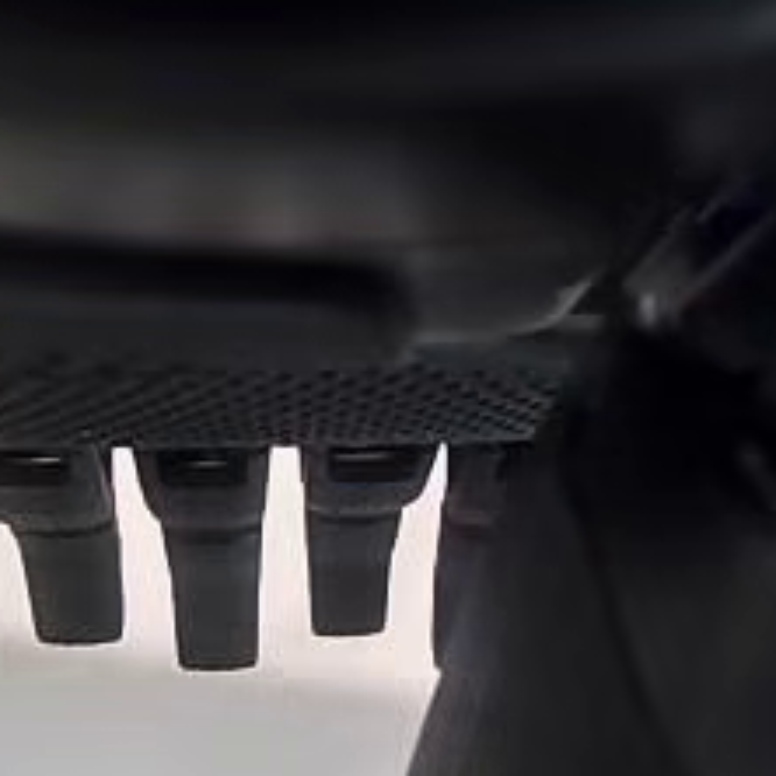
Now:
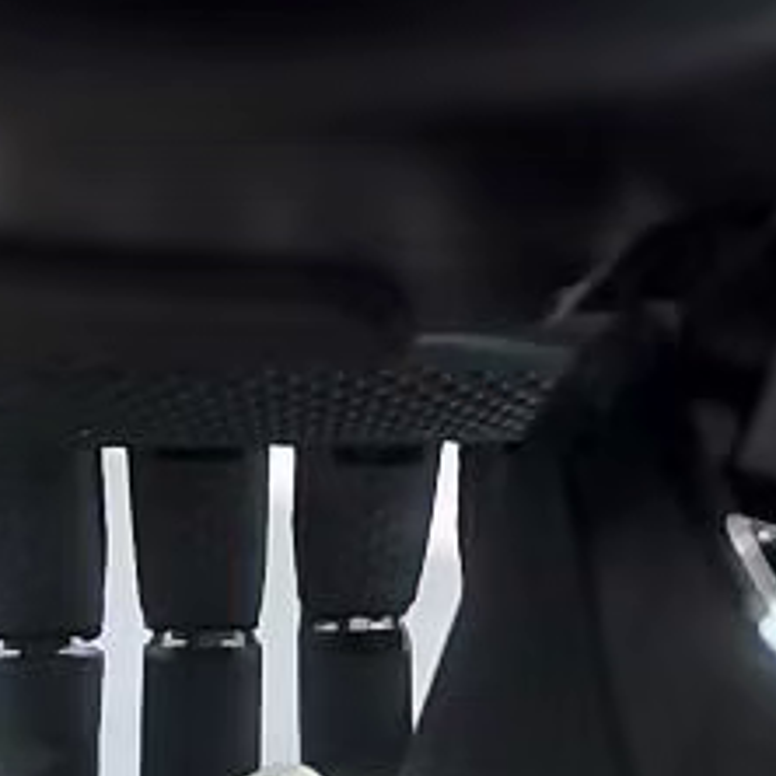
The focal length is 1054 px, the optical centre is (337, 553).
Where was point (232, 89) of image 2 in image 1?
on the gripper
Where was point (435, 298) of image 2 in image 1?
on the gripper
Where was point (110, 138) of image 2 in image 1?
on the gripper
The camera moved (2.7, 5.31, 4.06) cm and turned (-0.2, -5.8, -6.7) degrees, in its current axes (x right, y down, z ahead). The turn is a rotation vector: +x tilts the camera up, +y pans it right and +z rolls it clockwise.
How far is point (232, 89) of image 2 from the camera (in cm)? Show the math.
Same point in image 1: it moves with the camera, so can't triangulate
Depth ~ 5.0 cm
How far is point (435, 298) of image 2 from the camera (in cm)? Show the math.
Same point in image 1: it moves with the camera, so can't triangulate
Depth ~ 6.1 cm
